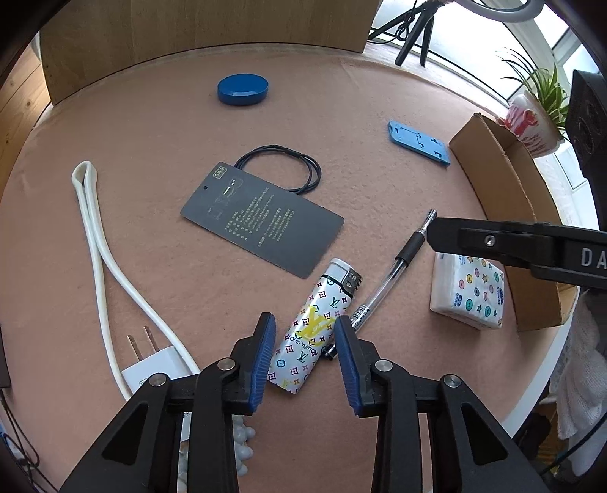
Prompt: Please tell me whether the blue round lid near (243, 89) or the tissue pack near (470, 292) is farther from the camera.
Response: The blue round lid

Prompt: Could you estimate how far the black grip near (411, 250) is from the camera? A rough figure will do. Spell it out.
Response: Sixteen centimetres

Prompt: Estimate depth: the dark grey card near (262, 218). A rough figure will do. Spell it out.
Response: Fifteen centimetres

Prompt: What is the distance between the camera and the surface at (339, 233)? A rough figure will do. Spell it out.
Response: Sixteen centimetres

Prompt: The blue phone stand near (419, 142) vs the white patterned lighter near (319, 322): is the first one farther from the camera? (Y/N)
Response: Y

